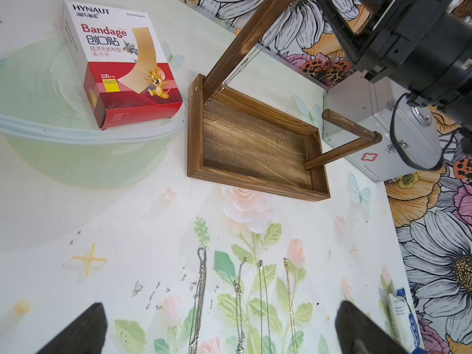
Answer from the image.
the jewelry display stand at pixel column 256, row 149 lateral offset from jaws: 2.3 inches to the right.
